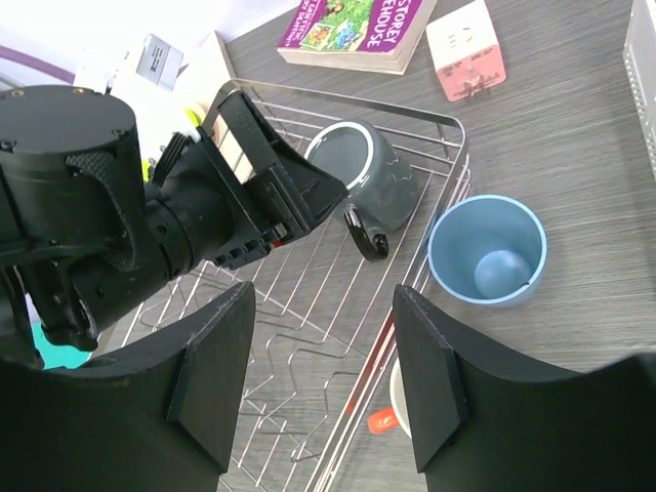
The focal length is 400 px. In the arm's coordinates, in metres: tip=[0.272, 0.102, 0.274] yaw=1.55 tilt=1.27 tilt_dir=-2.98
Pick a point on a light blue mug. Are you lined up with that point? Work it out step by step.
Light blue mug: pixel (488, 241)
Going straight down, the gripper lands at: (475, 350)
Error right in the image: about 0.028 m
Error up in the image: about 0.090 m
Image right, in the arm's axes = (cos(yaw), sin(yaw)) = (cos(1.55), sin(1.55)) = (0.021, 1.000)
Image up, in the arm's axes = (-sin(yaw), cos(yaw)) = (-1.000, 0.021)
Move = error right * image right + error up * image up = 0.028 * (0.021, 1.000) + 0.090 * (-1.000, 0.021) = (-0.089, 0.030) m
Target = tip + move = (0.272, 0.102) + (-0.089, 0.030) = (0.183, 0.132) m
Length of the move = sqrt((-0.089)^2 + 0.030^2) = 0.094 m
Lined up (within 0.02 m)? 0.094 >= 0.02, so no
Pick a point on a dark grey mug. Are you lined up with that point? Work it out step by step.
Dark grey mug: pixel (350, 149)
Going straight down, the gripper lands at: (475, 350)
Error right in the image: about -0.059 m
Error up in the image: about 0.161 m
Image right, in the arm's axes = (cos(yaw), sin(yaw)) = (cos(1.55), sin(1.55)) = (0.021, 1.000)
Image up, in the arm's axes = (-sin(yaw), cos(yaw)) = (-1.000, 0.021)
Move = error right * image right + error up * image up = -0.059 * (0.021, 1.000) + 0.161 * (-1.000, 0.021) = (-0.162, -0.056) m
Target = tip + move = (0.272, 0.102) + (-0.162, -0.056) = (0.110, 0.046) m
Length of the move = sqrt((-0.162)^2 + (-0.056)^2) = 0.171 m
Lined up (within 0.02 m)? 0.171 >= 0.02, so no
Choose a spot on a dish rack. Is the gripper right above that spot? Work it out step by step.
Dish rack: pixel (322, 351)
Going straight down, the gripper lands at: (475, 350)
Error right in the image: about -0.158 m
Error up in the image: about 0.007 m
Image right, in the arm's axes = (cos(yaw), sin(yaw)) = (cos(1.55), sin(1.55)) = (0.021, 1.000)
Image up, in the arm's axes = (-sin(yaw), cos(yaw)) = (-1.000, 0.021)
Move = error right * image right + error up * image up = -0.158 * (0.021, 1.000) + 0.007 * (-1.000, 0.021) = (-0.010, -0.158) m
Target = tip + move = (0.272, 0.102) + (-0.010, -0.158) = (0.262, -0.056) m
Length of the move = sqrt((-0.010)^2 + (-0.158)^2) = 0.158 m
Lined up (within 0.02 m)? 0.158 >= 0.02, so no
